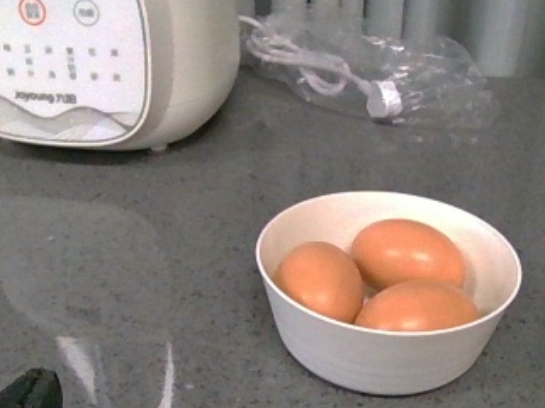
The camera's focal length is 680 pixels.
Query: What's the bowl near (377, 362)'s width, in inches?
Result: approximately 4.2 in
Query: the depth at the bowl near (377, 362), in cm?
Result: approximately 27.5 cm
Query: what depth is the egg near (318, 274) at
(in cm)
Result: approximately 30.3 cm
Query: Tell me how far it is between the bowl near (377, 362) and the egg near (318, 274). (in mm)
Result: approximately 50 mm
